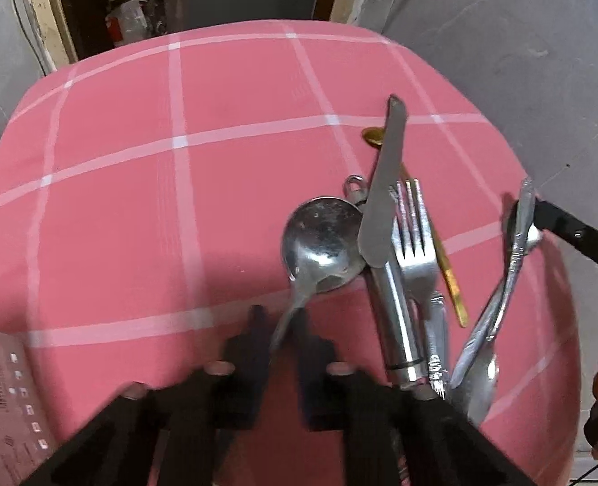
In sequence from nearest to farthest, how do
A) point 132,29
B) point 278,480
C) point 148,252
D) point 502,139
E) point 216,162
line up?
point 278,480
point 148,252
point 216,162
point 502,139
point 132,29

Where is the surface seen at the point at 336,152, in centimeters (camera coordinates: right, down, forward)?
(2.4, -5.6, 16.7)

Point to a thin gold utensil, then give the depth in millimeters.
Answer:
(450,278), 139 millimeters

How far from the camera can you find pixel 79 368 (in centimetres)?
9.4

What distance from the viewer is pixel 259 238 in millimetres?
138

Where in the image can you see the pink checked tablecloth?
(125, 202)

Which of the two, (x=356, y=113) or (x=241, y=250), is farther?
(x=356, y=113)

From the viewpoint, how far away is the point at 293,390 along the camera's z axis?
0.111 metres

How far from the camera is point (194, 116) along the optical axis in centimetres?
15.7

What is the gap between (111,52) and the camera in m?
0.168

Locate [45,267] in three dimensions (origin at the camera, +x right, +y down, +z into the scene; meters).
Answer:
(-0.142, 0.014, 0.107)

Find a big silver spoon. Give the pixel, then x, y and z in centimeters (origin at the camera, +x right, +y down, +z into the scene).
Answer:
[321,242], at (1.1, 0.0, 12.8)

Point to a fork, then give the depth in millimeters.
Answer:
(414, 229), 145 millimeters

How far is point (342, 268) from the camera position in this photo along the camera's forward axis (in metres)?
0.126

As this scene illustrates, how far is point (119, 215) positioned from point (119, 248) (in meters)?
0.020

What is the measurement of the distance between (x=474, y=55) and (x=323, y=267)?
647mm

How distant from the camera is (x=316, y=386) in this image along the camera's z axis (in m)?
0.079

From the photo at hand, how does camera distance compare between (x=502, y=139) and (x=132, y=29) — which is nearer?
(x=502, y=139)

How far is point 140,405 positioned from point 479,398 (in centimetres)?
16.4

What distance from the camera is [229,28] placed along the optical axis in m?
0.194

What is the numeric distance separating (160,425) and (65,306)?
0.091 metres

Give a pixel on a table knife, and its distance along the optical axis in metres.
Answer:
(387, 193), 0.140 metres
